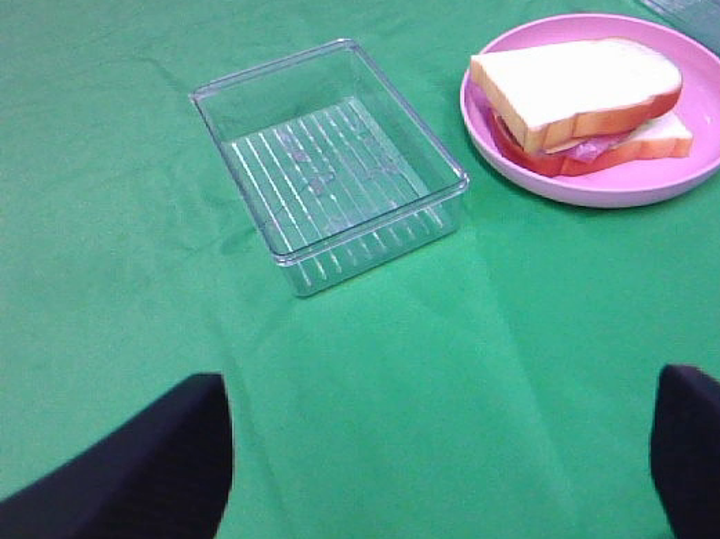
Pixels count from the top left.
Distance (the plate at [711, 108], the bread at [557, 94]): 13.3 cm
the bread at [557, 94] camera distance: 48.0 cm
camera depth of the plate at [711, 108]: 52.6 cm
